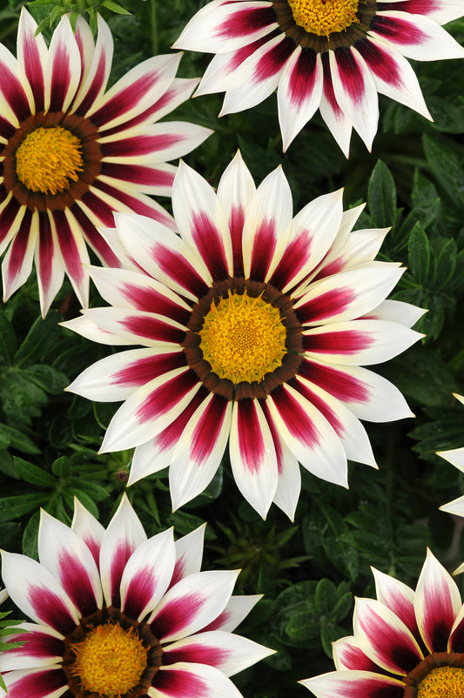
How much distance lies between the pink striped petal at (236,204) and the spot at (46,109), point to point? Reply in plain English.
roughly 2.0 inches
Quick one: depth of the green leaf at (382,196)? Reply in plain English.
That's 13.0 inches.
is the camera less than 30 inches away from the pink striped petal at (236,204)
yes
